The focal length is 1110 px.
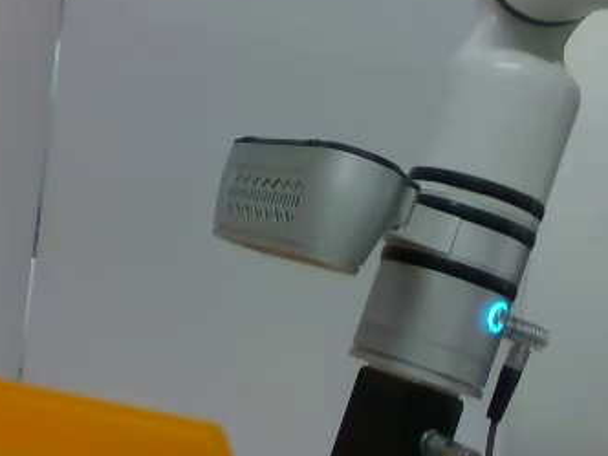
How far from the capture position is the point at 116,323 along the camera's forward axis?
0.936 metres

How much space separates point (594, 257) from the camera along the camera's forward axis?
2.921 m

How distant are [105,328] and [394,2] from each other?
35.8 centimetres

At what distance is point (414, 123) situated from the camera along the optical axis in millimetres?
896

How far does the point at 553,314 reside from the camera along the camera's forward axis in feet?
9.658

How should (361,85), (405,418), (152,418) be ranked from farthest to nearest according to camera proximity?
(361,85), (152,418), (405,418)

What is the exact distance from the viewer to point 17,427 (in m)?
0.610

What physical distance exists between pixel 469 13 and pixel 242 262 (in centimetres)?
26.6

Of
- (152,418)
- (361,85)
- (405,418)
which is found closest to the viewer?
(405,418)

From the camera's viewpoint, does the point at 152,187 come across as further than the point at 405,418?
Yes

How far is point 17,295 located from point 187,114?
0.209m

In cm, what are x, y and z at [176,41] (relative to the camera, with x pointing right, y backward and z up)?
(-10.5, -92.3, 15.4)

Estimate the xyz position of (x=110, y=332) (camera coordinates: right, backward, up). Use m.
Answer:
(-0.164, -0.937, -0.089)

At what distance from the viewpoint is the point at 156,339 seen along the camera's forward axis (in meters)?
0.931

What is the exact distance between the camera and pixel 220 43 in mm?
917

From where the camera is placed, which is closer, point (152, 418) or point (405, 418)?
point (405, 418)

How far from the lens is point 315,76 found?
2.972ft

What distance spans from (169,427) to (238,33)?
0.420 metres

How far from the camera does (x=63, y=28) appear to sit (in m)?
0.938

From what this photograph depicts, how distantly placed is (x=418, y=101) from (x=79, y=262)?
0.312 m

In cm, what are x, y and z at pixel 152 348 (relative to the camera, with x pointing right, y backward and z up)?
(-12.7, -93.1, -10.2)

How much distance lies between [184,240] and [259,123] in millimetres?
116
